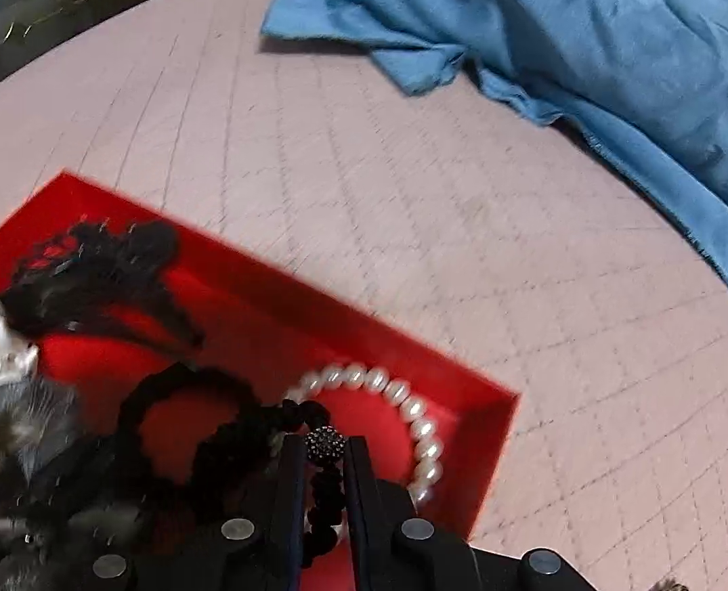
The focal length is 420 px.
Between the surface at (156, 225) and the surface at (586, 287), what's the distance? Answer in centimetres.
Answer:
The distance is about 23.2 cm.
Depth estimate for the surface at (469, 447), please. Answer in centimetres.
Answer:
14.5 cm.
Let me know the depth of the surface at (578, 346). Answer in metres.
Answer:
0.200 m, roughly.
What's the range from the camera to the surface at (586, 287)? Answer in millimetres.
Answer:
I'd say 227 mm.
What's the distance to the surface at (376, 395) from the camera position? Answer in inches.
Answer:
Its depth is about 6.4 in.
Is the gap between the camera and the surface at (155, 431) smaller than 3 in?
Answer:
no
